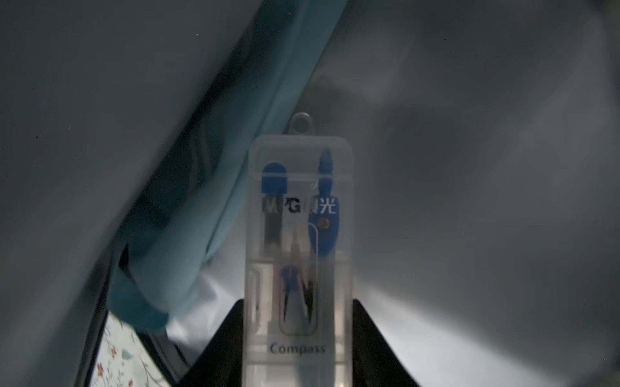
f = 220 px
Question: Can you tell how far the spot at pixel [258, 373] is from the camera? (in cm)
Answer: 7.2 centimeters

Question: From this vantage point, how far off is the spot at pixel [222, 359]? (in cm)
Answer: 6.4 centimeters

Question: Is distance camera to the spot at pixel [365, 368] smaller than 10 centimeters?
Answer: Yep

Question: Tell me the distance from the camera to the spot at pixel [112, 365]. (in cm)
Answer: 30.8 centimeters

